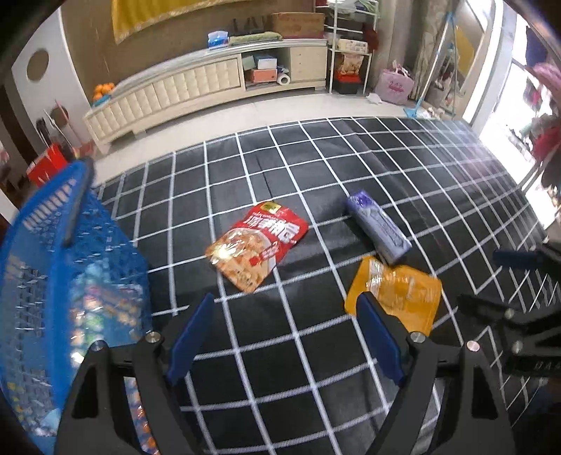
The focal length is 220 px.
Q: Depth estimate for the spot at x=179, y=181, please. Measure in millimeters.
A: 257 millimeters
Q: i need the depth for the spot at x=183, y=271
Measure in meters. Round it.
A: 0.19 meters
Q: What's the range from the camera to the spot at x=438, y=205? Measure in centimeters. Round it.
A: 22 centimeters
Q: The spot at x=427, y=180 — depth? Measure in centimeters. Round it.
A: 25 centimeters
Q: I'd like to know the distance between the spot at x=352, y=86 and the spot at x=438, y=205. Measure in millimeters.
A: 1466 millimeters
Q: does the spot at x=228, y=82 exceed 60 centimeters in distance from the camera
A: yep
